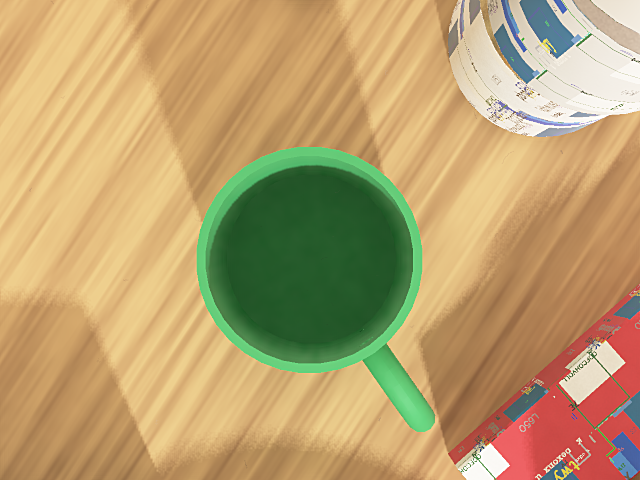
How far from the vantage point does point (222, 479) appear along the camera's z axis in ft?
1.691

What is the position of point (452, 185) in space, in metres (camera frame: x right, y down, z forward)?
(0.053, -0.022, 0.517)

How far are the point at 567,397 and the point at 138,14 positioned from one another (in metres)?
0.223

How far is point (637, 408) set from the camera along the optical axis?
1.565ft

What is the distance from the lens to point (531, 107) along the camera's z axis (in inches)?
17.39

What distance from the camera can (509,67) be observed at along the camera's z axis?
16.18 inches

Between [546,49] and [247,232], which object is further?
[247,232]

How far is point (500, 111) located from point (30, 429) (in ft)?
0.726

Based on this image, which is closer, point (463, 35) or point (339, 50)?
point (463, 35)

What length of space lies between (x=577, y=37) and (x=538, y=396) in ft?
0.632

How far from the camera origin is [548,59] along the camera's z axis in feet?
1.175

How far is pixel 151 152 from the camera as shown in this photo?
0.517m

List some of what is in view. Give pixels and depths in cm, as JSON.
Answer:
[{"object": "mug", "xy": [315, 268], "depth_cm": 51.2}]

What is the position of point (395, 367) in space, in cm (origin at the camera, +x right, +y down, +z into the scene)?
(2.5, 4.2, 42.9)

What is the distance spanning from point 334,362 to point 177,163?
13.7 centimetres

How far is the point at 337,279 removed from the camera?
0.512 metres

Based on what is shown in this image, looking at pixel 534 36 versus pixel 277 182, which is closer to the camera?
pixel 534 36

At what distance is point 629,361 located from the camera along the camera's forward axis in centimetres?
47.7
